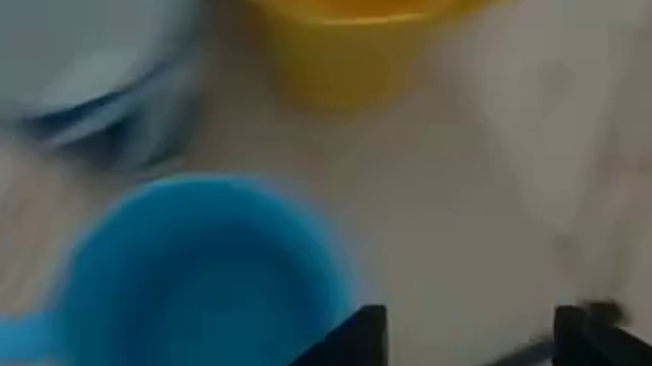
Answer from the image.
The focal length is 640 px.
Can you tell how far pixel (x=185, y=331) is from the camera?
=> Roughly 0.241 m
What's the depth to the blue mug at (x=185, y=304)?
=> Roughly 0.243 m
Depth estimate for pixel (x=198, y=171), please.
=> Roughly 0.302 m
